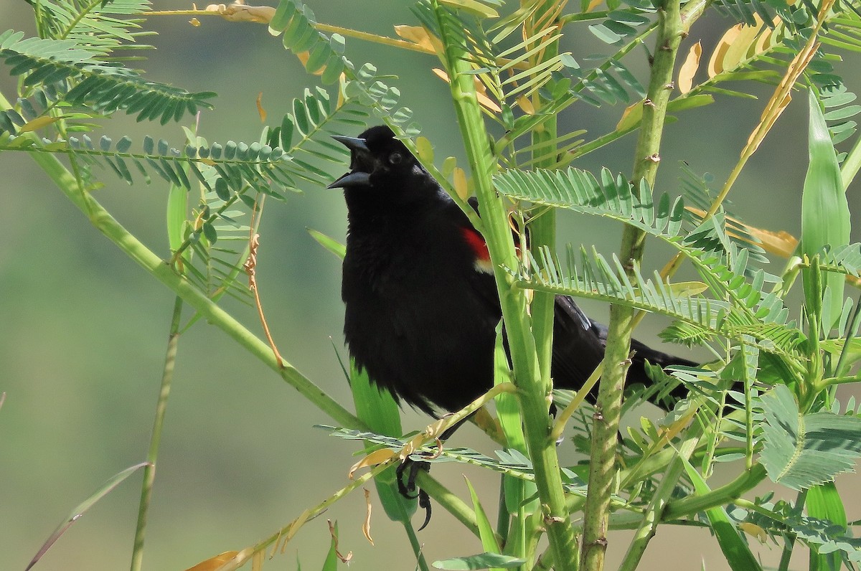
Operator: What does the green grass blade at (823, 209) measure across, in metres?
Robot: The real width of the green grass blade at (823, 209) is roughly 0.019 metres.
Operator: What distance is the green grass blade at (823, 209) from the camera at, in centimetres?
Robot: From the lens, the green grass blade at (823, 209) is about 50.0 centimetres away.
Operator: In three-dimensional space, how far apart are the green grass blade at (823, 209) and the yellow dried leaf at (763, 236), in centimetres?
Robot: The estimated distance from the yellow dried leaf at (763, 236) to the green grass blade at (823, 209) is 8.0 centimetres.
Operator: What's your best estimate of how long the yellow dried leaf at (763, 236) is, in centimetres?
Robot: The actual length of the yellow dried leaf at (763, 236) is close to 5.8 centimetres.
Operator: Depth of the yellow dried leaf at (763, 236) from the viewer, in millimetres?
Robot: Seen from the camera, the yellow dried leaf at (763, 236) lies at a depth of 579 millimetres.
